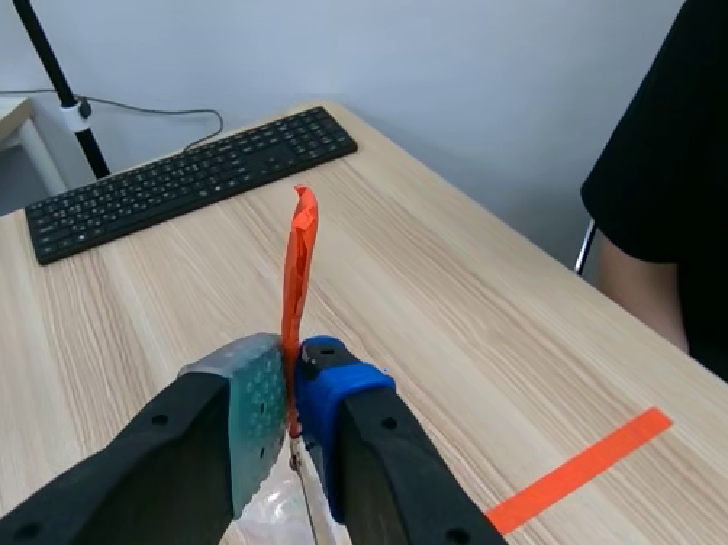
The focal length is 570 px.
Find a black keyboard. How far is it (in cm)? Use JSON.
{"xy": [68, 223], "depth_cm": 68.7}
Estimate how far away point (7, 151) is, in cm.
101.4
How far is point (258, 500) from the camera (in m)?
0.432
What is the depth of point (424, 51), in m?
0.774
